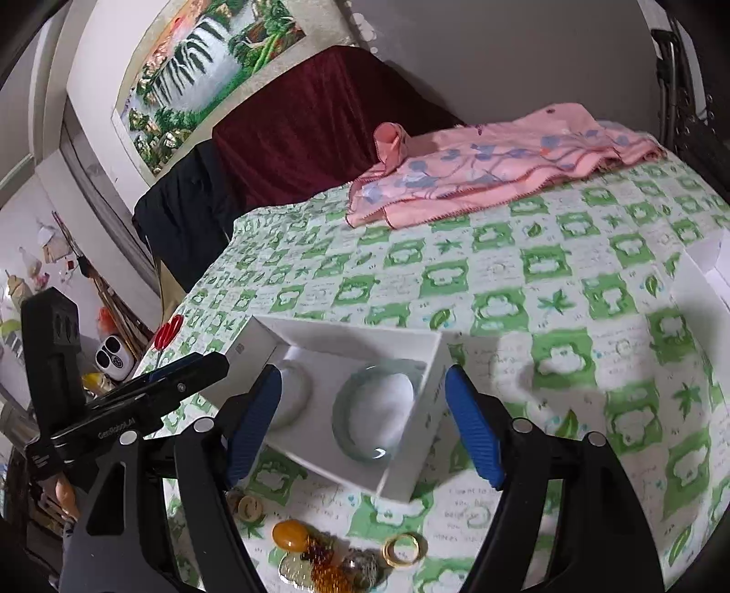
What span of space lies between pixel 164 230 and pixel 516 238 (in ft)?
3.585

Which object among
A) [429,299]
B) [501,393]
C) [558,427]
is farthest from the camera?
[429,299]

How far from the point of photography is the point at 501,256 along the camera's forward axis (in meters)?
0.231

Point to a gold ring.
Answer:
(404,550)

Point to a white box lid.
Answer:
(703, 283)

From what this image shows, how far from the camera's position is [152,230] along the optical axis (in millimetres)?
841

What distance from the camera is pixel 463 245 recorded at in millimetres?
265

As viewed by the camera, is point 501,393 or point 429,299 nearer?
point 501,393

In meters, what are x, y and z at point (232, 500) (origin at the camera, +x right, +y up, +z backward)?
(-0.104, -0.161, -0.163)

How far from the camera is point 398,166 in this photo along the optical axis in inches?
18.42

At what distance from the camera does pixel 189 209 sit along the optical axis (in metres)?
0.803

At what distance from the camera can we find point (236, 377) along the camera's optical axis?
0.226 m

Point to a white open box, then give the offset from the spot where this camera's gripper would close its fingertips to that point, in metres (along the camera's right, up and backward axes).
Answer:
(434, 397), offset (0.038, -0.018, -0.015)

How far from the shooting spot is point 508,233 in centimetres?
24.8

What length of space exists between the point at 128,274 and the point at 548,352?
9.612ft

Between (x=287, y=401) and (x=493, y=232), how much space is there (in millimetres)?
251

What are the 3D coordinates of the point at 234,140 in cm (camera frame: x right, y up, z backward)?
(-31.0, 38.5, -55.0)

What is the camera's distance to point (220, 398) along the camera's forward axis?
0.206 metres

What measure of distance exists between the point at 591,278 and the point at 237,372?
31.1cm

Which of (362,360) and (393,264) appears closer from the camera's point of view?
(362,360)
